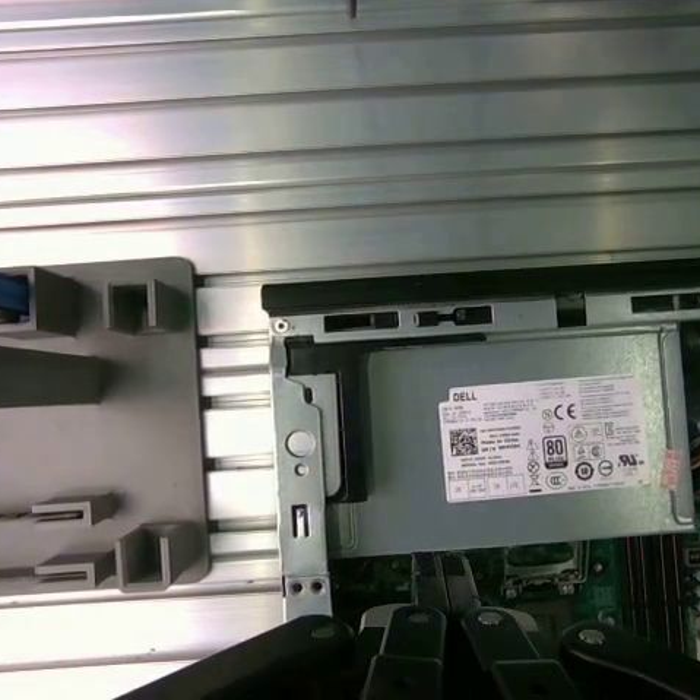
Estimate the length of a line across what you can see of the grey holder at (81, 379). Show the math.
Actual size ~ 2.8 cm
Opposite edges: (16, 348), (16, 406)
Size in pixels = 406 - 348 = 58 px
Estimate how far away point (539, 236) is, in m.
0.378
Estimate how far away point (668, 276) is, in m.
0.211
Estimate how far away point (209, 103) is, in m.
0.381
